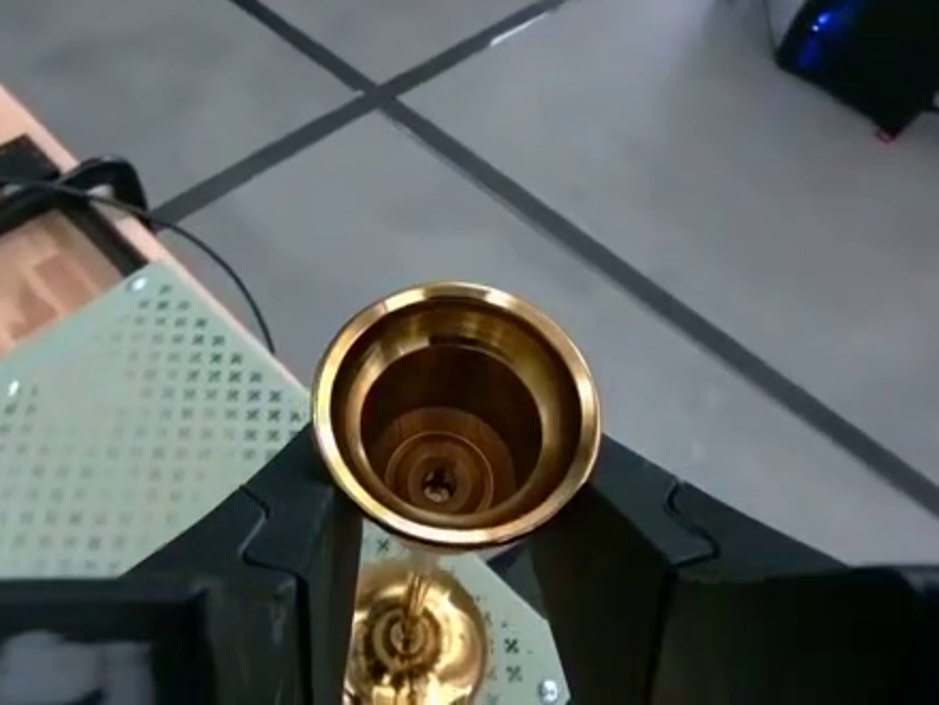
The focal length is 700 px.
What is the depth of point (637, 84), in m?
2.18
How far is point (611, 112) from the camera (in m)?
2.10
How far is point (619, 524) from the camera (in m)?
0.07
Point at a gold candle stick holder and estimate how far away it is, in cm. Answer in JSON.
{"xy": [457, 415], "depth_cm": 10.4}
